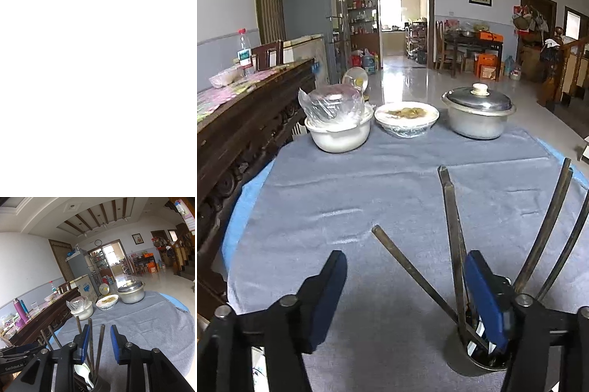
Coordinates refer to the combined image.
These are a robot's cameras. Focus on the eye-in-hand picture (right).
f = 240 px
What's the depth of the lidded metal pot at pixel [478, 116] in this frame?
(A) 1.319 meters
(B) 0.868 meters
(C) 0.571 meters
C

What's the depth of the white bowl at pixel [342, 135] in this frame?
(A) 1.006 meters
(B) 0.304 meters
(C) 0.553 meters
C

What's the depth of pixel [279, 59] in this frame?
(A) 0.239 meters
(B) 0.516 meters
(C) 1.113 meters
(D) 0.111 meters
C

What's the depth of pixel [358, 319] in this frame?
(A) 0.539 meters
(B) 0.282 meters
B

